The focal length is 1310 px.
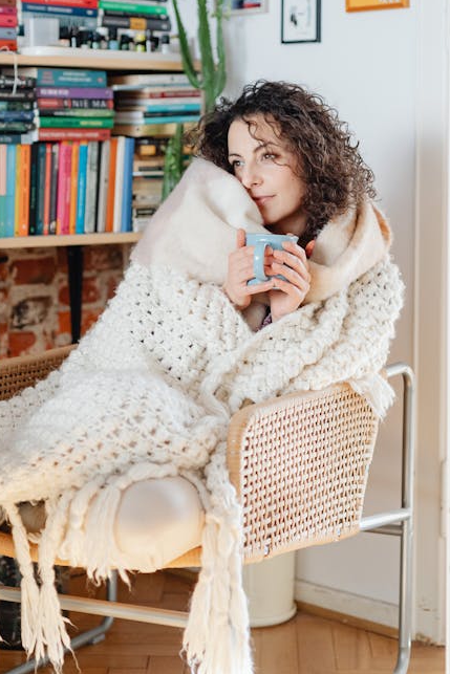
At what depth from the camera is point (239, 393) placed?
2.20 m

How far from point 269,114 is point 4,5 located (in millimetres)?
799

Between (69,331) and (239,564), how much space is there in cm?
141

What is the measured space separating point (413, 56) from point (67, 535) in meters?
1.29

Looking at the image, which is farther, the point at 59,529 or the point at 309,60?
the point at 309,60

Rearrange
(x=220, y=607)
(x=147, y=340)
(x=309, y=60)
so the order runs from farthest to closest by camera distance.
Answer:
(x=309, y=60) → (x=147, y=340) → (x=220, y=607)

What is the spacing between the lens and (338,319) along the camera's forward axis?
7.35 ft

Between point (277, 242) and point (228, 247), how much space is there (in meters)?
0.12

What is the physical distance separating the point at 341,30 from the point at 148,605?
136 centimetres

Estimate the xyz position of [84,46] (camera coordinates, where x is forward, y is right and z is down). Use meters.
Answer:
(3.00, -0.33, -0.67)

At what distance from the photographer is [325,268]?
7.43 feet

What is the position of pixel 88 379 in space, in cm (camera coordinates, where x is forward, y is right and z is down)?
(212, -22, 7)

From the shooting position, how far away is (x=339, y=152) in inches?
94.4

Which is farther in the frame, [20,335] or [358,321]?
[20,335]

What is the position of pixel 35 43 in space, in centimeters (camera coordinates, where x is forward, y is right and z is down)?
(290, -43, -66)

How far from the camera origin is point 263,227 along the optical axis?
2348 millimetres

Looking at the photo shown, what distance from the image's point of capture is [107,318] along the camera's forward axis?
2.39m

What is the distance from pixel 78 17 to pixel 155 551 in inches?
58.9

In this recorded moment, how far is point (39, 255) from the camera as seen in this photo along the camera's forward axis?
321cm

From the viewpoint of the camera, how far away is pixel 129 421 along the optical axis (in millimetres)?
2036

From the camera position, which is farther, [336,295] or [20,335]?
[20,335]

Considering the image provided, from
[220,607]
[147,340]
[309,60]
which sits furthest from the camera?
[309,60]

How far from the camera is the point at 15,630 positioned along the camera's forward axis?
2796 millimetres
